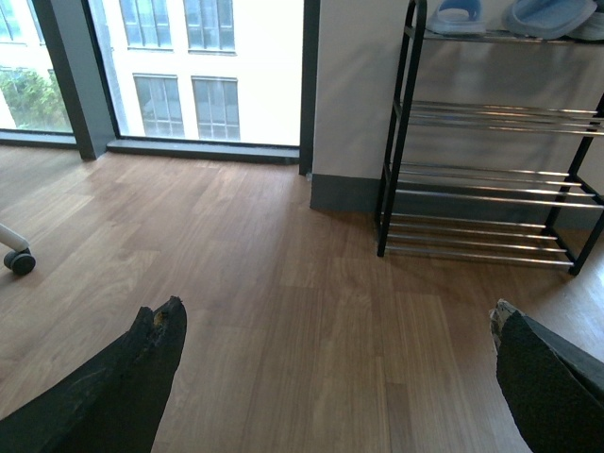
1. For this image, determine the depth of pixel (149, 222). A rough figure will do.
About 1113 millimetres.
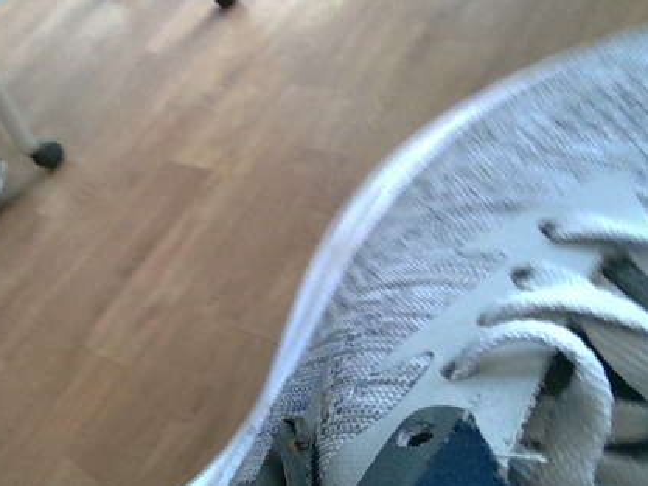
2. For this image, determine the depth of pixel (421, 218). A rough figure will do.
About 149 millimetres.
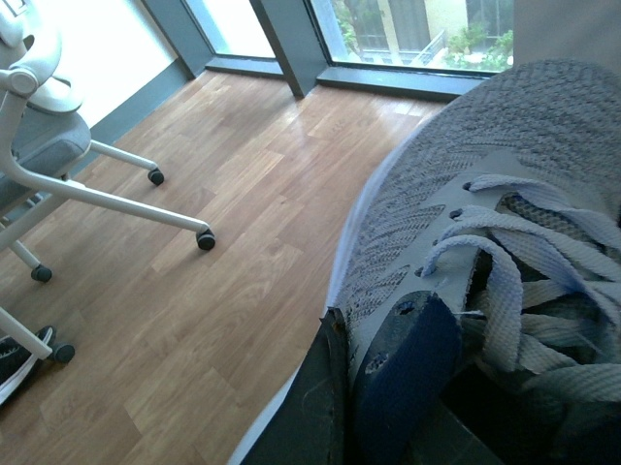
3. For this image, determine the depth of pixel (219, 376). A rough figure will do.
About 778 millimetres.
